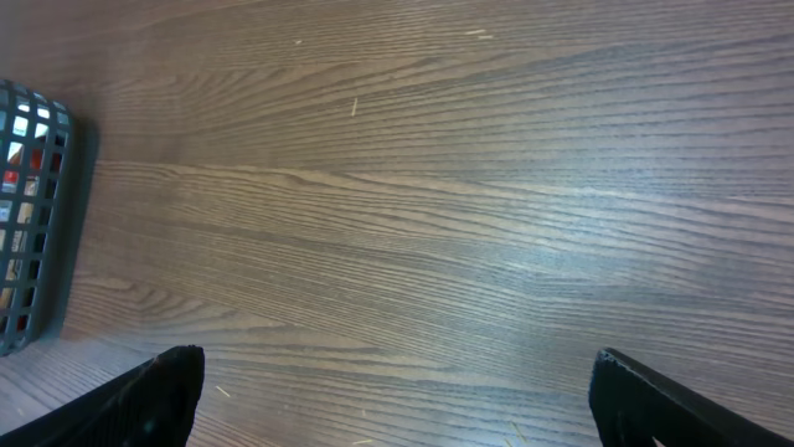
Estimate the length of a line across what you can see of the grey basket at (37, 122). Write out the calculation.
Real span ≈ 33.6 cm
Opposite edges: (37, 93), (37, 335)
Apparent span = 335 − 93 = 242 px
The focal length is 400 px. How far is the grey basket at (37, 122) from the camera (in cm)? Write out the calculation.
Depth = focal length × real span ÷ apparent span = 400 × 33.6 ÷ 242 = 55.5 cm
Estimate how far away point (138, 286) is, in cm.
52.3
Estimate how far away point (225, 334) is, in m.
0.456
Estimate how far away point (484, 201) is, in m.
0.357
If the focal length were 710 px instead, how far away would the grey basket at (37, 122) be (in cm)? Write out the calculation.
Depth = focal length × real span ÷ apparent span = 710 × 33.6 ÷ 242 = 98.6 cm
